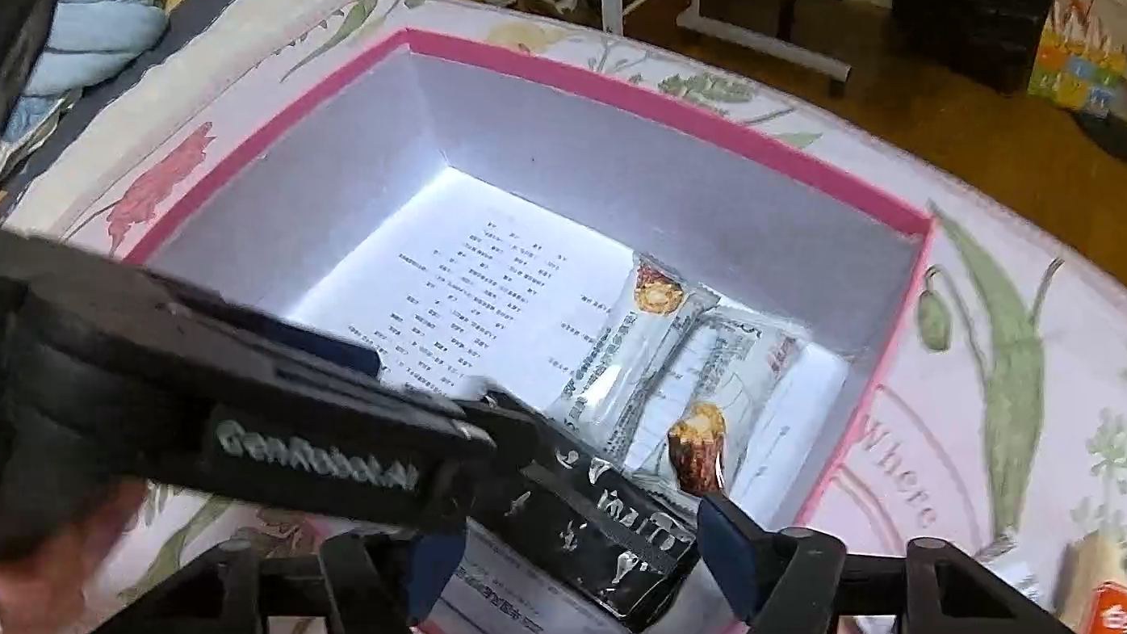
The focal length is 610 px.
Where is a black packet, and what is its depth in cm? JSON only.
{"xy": [571, 513], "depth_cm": 24.8}
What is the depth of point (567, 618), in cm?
23.7
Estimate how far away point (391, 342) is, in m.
0.315
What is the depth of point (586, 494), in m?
0.251
